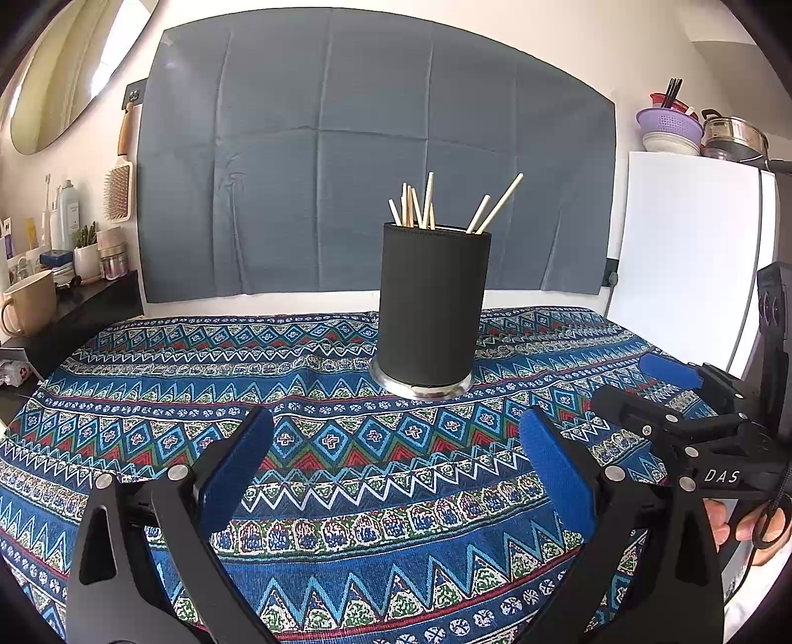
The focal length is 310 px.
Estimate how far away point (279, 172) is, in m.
0.469
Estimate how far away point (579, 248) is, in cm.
69.7
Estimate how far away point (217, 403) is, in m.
0.253
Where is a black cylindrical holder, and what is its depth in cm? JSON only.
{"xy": [429, 307], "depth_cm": 27.2}
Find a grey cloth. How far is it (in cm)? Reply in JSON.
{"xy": [371, 164], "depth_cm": 50.5}
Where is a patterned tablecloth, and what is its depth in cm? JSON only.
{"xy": [347, 506], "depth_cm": 17.6}
